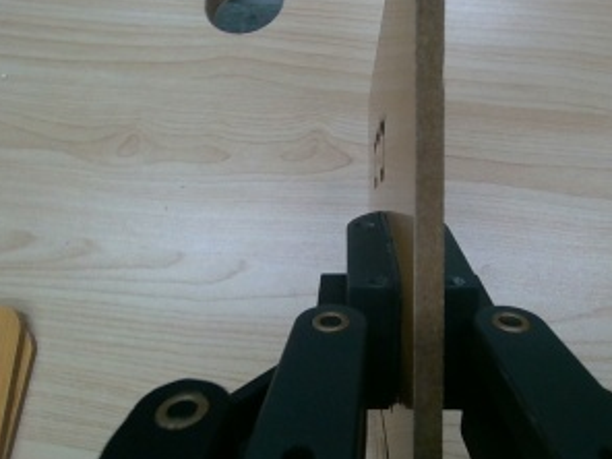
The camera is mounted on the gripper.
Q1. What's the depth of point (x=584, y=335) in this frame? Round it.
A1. approximately 19 cm

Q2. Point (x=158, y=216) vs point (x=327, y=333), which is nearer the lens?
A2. point (x=327, y=333)

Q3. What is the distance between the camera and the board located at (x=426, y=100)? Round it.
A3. approximately 6 cm

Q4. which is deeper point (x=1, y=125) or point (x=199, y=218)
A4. point (x=1, y=125)

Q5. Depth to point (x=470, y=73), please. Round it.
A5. approximately 24 cm

